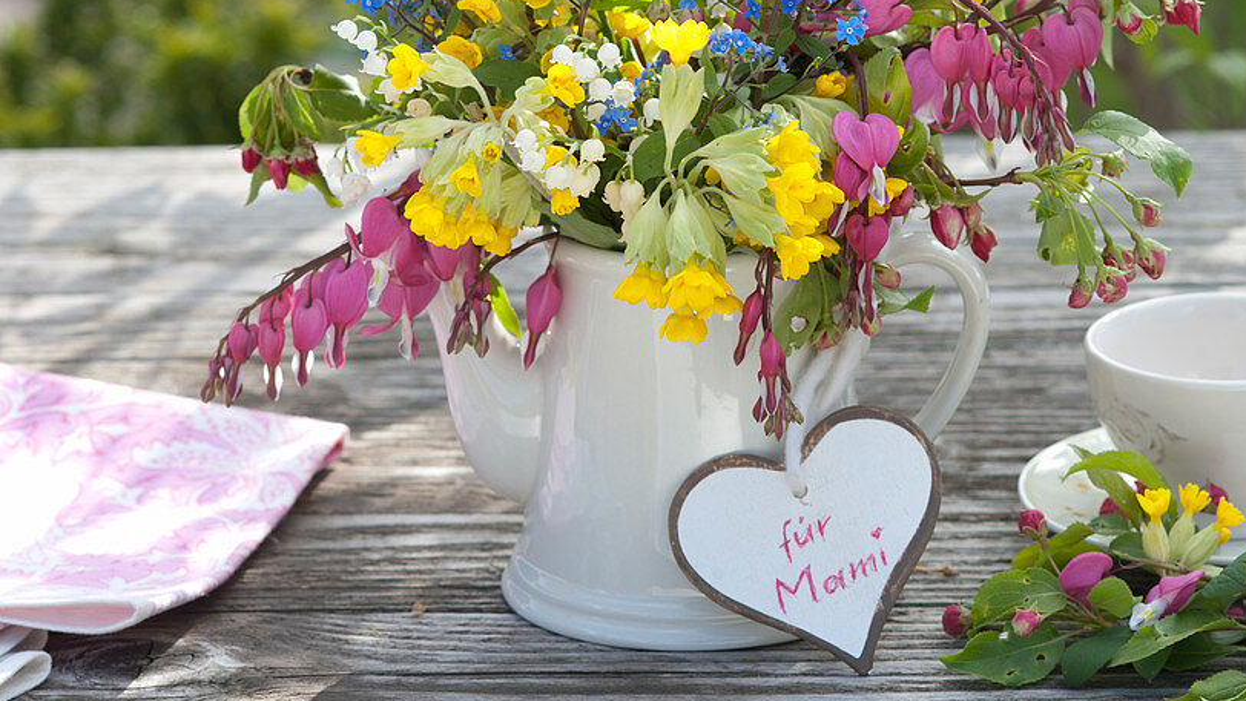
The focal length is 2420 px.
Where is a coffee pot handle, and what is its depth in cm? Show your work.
Pixel: (964, 348)
Opposite edges: (794, 431), (979, 269)
Span in the image = √((979 − 794)² + (431 − 269)²) = 246 px
Actual span ≈ 8.2 cm
Distance from the camera = focal length × actual span ÷ span in the image = 2420 × 8.2 ÷ 246 = 80.7 cm
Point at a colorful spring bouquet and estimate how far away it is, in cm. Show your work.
Pixel: (703, 71)
Opposite edges: (243, 112), (1196, 25)
Span in the image = √((1196 − 243)² + (112 − 25)²) = 957 px
Actual span ≈ 29.9 cm
Distance from the camera = focal length × actual span ÷ span in the image = 2420 × 29.9 ÷ 957 = 75.6 cm
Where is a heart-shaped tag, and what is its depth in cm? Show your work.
Pixel: (817, 531)
Opposite edges: (686, 574), (935, 483)
Span in the image = √((935 − 686)² + (574 − 483)²) = 265 px
Actual span ≈ 8.7 cm
Distance from the camera = focal length × actual span ÷ span in the image = 2420 × 8.7 ÷ 265 = 79.4 cm
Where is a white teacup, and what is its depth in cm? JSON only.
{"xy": [1243, 398], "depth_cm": 81.6}
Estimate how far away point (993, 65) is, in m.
0.746
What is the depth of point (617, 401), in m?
0.793
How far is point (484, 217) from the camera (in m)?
0.722
